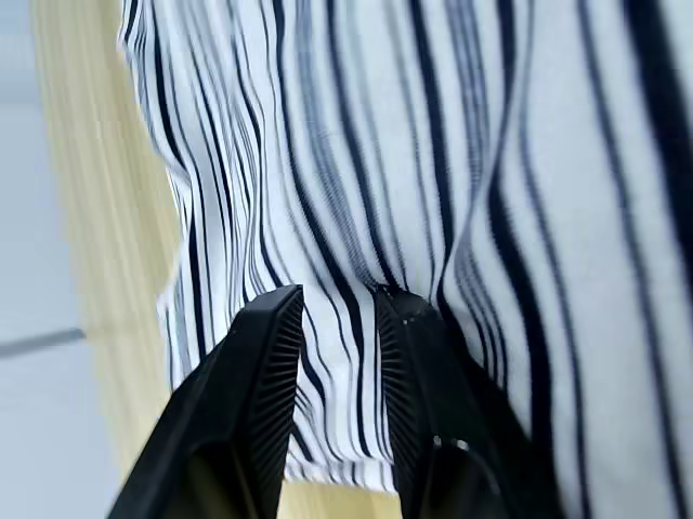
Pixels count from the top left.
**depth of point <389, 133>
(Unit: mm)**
80mm

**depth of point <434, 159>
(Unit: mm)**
74mm

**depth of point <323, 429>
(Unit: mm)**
132mm

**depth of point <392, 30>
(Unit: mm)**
72mm

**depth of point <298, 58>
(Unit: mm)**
93mm

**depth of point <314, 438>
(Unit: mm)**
136mm

